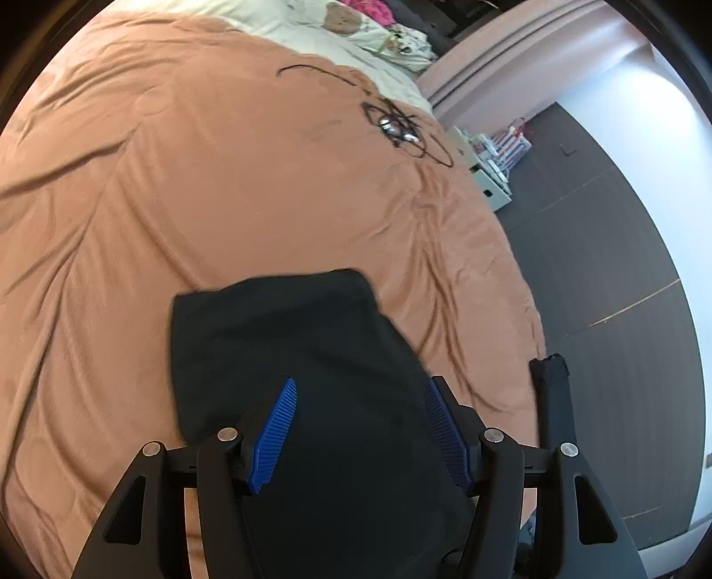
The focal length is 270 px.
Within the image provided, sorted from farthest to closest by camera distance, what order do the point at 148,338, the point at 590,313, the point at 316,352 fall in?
the point at 590,313
the point at 316,352
the point at 148,338

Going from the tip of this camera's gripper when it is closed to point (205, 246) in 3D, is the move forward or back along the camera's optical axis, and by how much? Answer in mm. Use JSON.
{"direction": "forward", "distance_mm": 49}

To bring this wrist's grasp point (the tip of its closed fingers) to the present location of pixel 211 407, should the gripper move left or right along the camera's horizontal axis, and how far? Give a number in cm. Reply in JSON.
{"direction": "left", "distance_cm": 8.2}

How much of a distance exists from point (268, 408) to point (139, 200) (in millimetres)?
196

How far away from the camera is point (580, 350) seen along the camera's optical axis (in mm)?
1001

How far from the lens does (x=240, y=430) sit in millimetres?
74

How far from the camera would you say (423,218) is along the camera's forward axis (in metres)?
0.381

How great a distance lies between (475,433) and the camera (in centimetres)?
7.4

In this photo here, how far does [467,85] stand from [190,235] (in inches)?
58.84

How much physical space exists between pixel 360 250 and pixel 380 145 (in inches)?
8.48

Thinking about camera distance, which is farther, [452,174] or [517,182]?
[517,182]

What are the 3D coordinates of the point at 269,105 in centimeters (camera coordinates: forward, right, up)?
(26.8, -11.1, 25.8)

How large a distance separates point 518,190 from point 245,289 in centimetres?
167.0

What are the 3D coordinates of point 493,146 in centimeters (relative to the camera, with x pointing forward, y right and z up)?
(115.1, 72.4, 85.8)

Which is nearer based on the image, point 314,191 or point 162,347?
point 162,347

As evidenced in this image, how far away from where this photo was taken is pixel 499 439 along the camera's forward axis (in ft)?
0.224

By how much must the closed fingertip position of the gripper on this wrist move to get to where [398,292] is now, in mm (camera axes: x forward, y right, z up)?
(163, 45, 52)

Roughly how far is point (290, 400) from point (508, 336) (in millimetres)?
444

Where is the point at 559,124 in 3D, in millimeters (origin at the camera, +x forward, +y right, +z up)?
(1033, 1210, 1100)

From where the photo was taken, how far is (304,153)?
0.908 feet

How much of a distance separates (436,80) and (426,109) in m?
0.595

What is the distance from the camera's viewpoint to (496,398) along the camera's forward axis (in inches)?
13.23

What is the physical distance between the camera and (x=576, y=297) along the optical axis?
1.046 metres

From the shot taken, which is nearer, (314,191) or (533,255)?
(314,191)

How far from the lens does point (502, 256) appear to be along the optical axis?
514 mm

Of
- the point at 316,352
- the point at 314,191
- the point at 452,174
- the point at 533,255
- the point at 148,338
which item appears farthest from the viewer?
the point at 533,255

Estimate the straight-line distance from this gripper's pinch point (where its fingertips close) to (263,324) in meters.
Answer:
0.076
